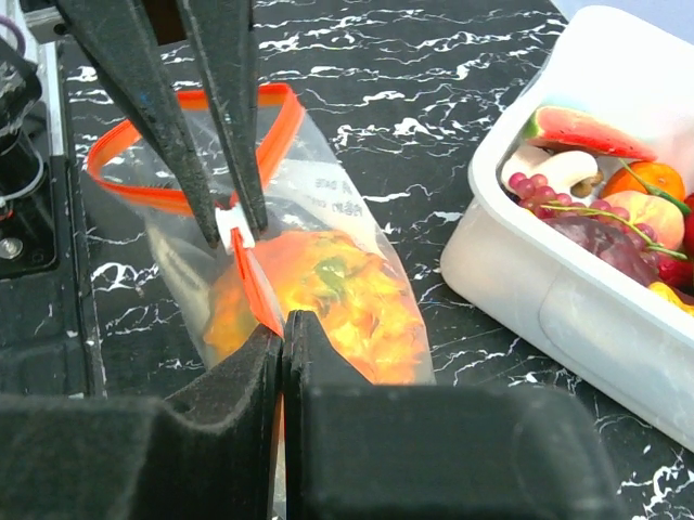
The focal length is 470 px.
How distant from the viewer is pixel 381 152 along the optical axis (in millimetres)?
519

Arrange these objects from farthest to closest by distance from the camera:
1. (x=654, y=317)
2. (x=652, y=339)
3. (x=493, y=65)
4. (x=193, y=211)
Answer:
(x=493, y=65)
(x=652, y=339)
(x=654, y=317)
(x=193, y=211)

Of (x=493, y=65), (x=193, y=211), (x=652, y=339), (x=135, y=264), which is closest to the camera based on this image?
(x=193, y=211)

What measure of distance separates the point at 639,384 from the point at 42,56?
2.127 ft

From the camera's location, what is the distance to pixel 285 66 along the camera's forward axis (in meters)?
0.558

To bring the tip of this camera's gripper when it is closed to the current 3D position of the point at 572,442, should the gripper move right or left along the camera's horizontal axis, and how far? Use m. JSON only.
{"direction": "right", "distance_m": 0.034}

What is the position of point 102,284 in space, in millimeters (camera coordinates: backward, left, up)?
(-380, 206, -20)

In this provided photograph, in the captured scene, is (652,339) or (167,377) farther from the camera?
(167,377)

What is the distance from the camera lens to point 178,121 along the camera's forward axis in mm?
126

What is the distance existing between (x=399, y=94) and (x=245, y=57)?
478 millimetres

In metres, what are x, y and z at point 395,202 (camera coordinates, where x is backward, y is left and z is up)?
(-0.488, -0.048, 0.059)

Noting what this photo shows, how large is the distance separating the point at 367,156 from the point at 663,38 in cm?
29.5

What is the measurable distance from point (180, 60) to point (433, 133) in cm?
30.1

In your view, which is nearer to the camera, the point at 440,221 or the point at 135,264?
the point at 135,264

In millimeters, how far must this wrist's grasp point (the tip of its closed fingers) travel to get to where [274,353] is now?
38

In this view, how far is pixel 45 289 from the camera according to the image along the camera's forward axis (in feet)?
1.209

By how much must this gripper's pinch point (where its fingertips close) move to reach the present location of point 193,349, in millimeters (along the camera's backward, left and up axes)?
(-221, 105, -53)

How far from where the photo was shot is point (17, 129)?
0.357 meters

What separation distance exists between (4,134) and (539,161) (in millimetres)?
481

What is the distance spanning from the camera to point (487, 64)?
2.094ft

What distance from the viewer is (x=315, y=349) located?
105 mm

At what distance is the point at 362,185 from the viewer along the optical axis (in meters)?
0.490

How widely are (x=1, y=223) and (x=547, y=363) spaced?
0.494 meters

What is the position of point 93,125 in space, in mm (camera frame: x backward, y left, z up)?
(-459, 258, 137)

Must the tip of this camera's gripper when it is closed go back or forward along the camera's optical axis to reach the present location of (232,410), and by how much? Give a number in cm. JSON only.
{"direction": "back", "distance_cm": 8.0}

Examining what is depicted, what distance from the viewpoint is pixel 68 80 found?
1.584 ft

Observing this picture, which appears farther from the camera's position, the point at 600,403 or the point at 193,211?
the point at 600,403
